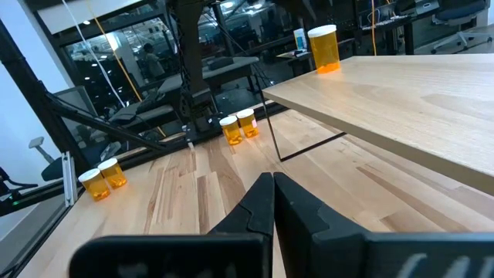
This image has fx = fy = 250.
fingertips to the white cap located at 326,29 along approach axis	0.338 metres.
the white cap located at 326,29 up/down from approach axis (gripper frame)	0.079 metres up.
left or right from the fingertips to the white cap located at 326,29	Right.
